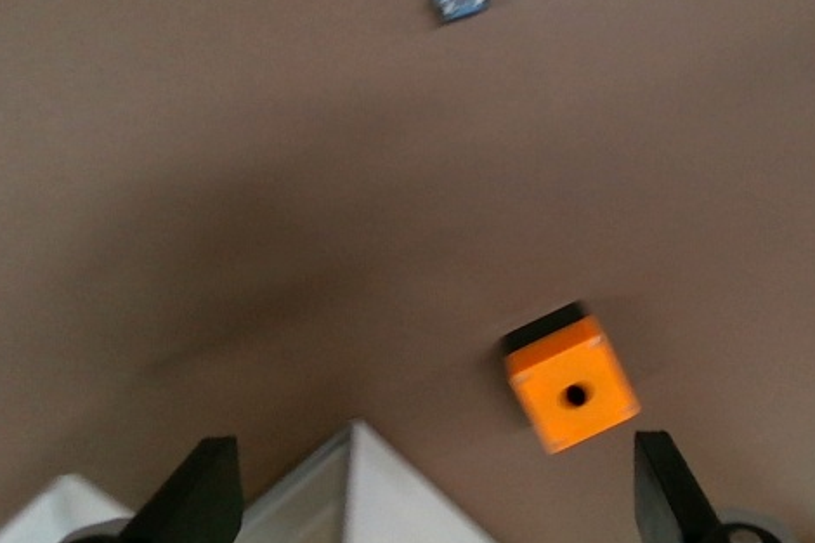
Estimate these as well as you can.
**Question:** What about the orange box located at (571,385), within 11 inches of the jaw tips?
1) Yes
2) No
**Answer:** 2)

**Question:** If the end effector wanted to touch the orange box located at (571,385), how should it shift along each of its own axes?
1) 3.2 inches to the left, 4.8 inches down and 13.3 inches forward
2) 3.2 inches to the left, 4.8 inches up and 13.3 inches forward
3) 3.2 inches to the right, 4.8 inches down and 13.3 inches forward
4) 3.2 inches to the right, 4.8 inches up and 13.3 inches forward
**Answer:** 3)

